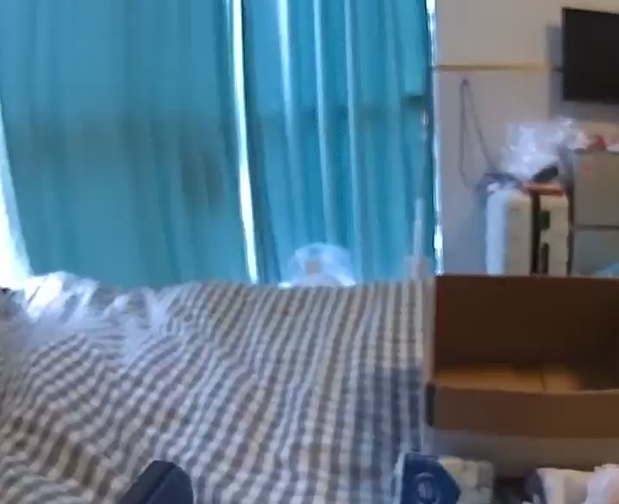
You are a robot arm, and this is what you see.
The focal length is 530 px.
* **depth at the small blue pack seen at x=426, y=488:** 1.1 ft
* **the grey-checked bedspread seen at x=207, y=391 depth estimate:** 1.8 ft
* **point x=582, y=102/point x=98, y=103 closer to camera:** point x=98, y=103
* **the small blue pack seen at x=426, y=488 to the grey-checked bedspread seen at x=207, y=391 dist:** 0.9 ft
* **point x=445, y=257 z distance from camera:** 7.7 ft
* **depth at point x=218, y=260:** 7.4 ft
